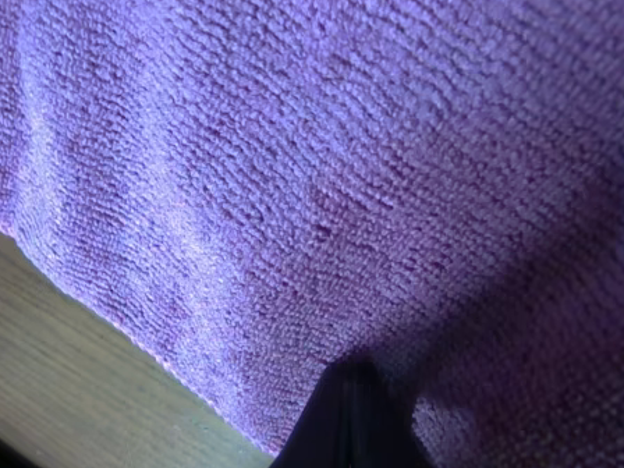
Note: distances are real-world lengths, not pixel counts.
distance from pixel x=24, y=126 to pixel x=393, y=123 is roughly 8.6 centimeters
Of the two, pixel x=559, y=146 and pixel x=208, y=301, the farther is pixel x=208, y=301.
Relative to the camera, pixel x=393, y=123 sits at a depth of 6.8 centimeters.
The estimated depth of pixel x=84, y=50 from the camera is 9.1 centimeters.
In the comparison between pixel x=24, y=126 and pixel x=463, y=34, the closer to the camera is pixel x=463, y=34.
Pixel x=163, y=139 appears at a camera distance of 8.9 centimeters.
